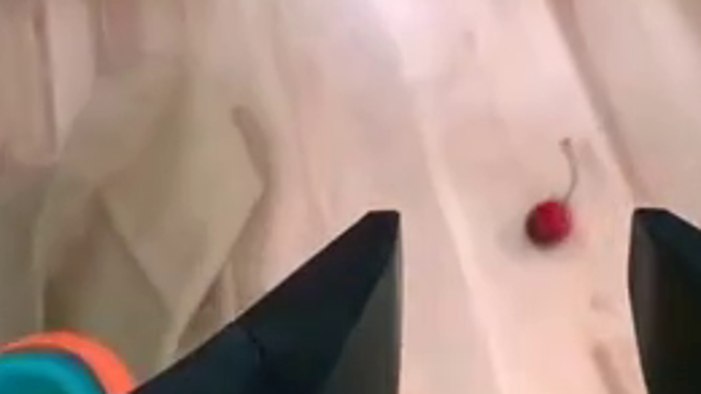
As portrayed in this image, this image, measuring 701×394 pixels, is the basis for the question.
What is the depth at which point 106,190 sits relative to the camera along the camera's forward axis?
0.483 meters

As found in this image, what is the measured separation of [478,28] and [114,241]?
0.225 meters

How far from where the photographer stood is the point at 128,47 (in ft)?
1.871

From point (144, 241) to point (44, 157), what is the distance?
0.446ft

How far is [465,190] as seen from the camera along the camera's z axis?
44.5 centimetres

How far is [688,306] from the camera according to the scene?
0.083 metres

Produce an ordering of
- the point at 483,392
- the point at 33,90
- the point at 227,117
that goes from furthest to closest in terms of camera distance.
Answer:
the point at 33,90 → the point at 227,117 → the point at 483,392

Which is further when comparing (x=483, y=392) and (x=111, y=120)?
(x=111, y=120)

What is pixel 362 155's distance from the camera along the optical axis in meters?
0.476

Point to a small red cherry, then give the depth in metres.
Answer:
(551, 222), 0.410 metres

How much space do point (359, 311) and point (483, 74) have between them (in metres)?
0.400

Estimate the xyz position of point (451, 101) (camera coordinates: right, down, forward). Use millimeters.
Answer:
(55, -52, 465)

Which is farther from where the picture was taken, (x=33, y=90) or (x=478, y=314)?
(x=33, y=90)

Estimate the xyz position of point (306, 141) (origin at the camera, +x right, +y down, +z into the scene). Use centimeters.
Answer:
(-2.3, -3.2, 49.3)

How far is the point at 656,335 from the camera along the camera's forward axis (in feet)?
0.305

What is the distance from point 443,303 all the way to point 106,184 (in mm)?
192

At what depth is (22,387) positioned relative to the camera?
1.303 ft

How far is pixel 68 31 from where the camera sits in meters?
0.598
